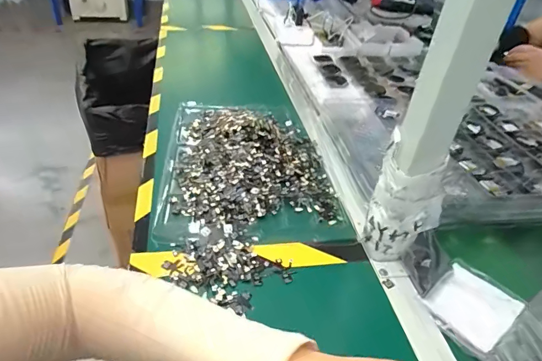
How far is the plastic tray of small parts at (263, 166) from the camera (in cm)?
63.1
